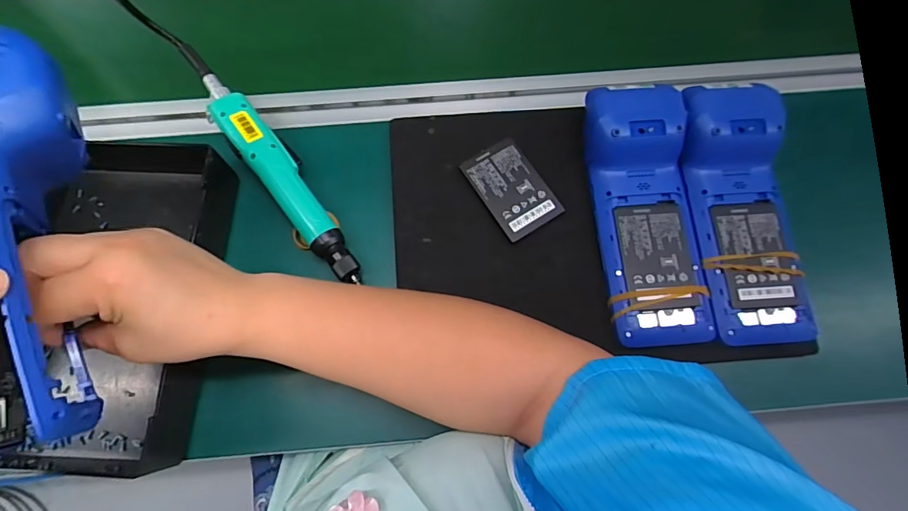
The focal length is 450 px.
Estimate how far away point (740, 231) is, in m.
0.363
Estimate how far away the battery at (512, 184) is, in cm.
41.1
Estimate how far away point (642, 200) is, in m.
0.354
